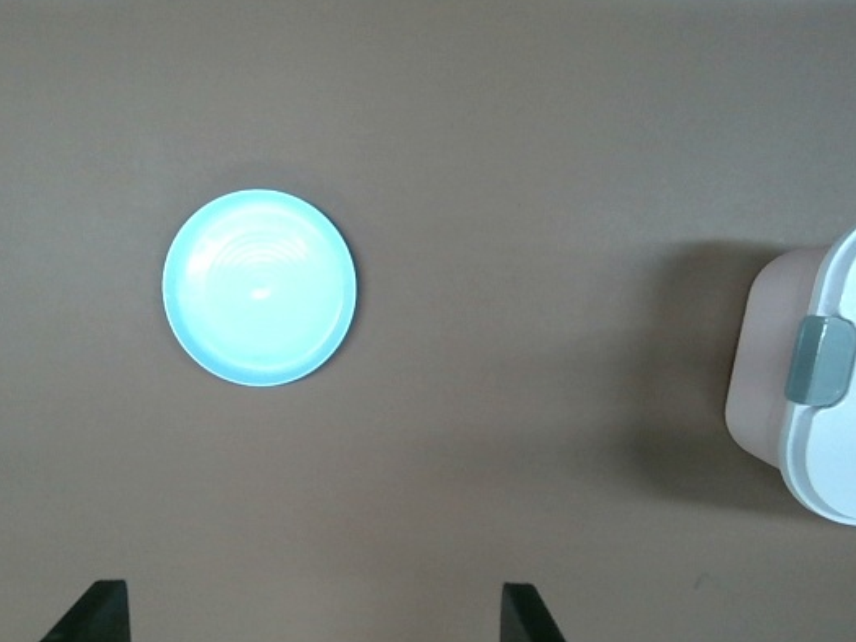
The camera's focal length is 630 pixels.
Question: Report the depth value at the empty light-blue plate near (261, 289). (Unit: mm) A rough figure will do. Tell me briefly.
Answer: Roughly 605mm from the viewpoint.

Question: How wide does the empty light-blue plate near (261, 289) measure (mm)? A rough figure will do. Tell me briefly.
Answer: 186mm

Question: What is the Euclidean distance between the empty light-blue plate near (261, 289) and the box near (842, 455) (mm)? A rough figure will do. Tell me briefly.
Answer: ~494mm

